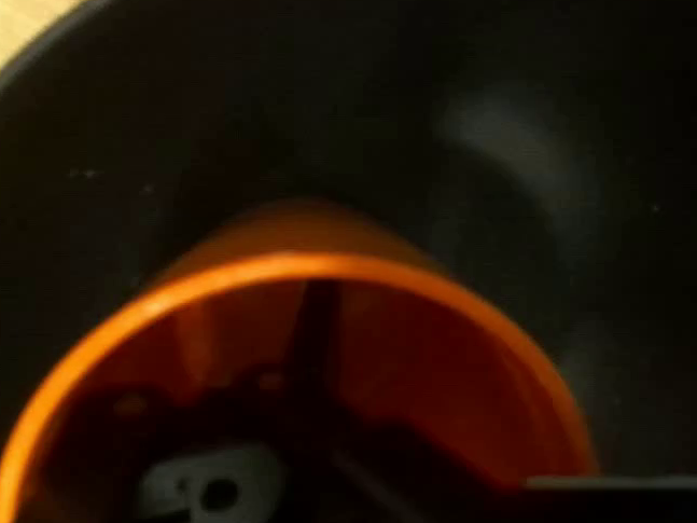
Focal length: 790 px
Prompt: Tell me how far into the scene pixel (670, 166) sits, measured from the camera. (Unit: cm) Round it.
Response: About 16 cm

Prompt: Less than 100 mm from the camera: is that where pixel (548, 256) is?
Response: No

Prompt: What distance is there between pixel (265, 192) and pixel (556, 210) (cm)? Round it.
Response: About 6 cm

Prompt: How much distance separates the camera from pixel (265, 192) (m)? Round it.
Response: About 0.17 m

